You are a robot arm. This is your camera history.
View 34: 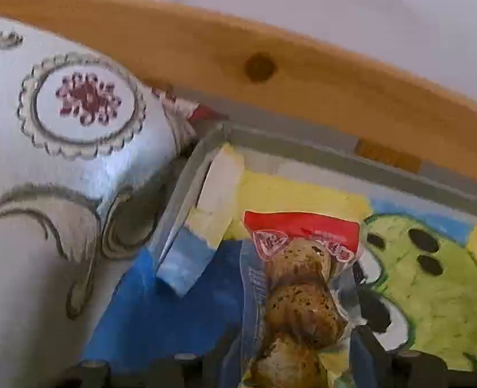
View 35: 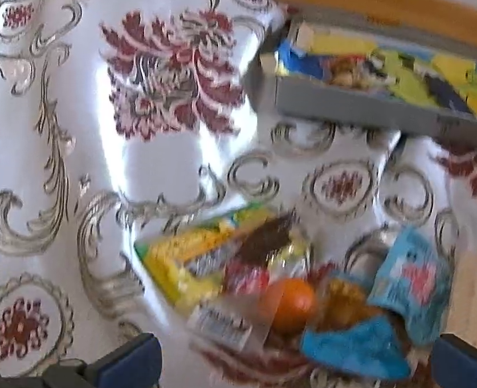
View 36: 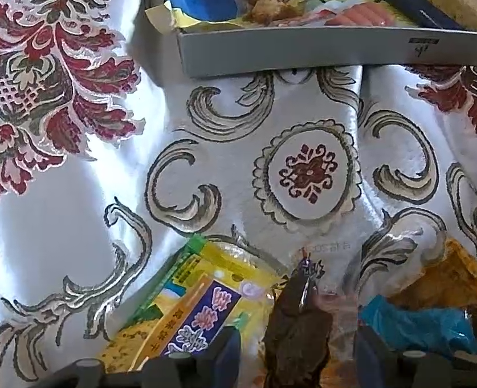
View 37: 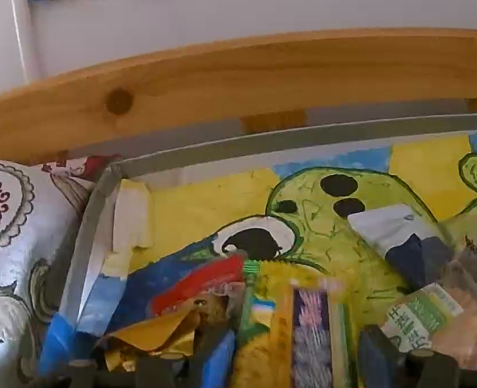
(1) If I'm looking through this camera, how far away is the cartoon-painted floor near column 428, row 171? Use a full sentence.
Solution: Seen from the camera, the cartoon-painted floor near column 428, row 171 lies at a depth of 281 mm.
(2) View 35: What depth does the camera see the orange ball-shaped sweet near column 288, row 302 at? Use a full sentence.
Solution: The orange ball-shaped sweet near column 288, row 302 has a depth from the camera of 243 mm.
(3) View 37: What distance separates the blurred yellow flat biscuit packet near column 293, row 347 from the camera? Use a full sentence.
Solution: In camera coordinates, the blurred yellow flat biscuit packet near column 293, row 347 has a depth of 136 mm.
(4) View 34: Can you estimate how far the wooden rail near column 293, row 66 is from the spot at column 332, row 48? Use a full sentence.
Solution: The actual distance between the spot at column 332, row 48 and the wooden rail near column 293, row 66 is close to 29 mm.
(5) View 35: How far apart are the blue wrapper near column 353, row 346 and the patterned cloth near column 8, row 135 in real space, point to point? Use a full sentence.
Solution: Going straight from the blue wrapper near column 353, row 346 to the patterned cloth near column 8, row 135 covers 293 mm.
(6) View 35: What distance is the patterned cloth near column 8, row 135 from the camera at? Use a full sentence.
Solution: The depth of the patterned cloth near column 8, row 135 is 300 mm.
